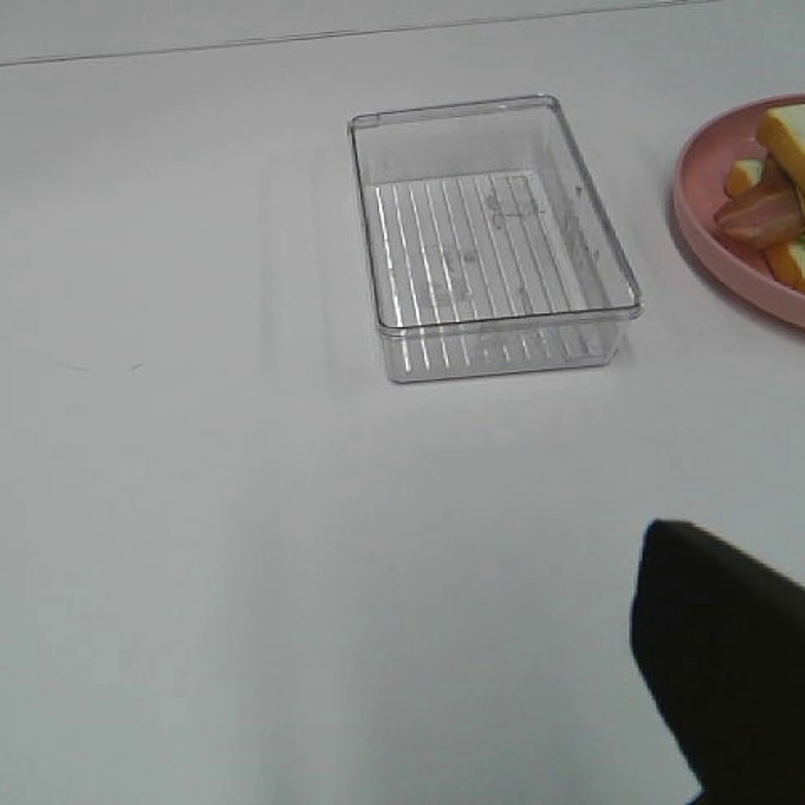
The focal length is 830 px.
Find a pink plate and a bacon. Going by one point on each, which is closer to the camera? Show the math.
Pink plate: at (721, 141), depth ≈ 54.1 cm
Bacon: at (763, 217), depth ≈ 46.6 cm
Depths: 46.6 < 54.1
Closer to the camera: bacon
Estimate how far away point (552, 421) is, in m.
0.430
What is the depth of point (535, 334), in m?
0.432
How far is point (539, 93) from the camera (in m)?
0.621
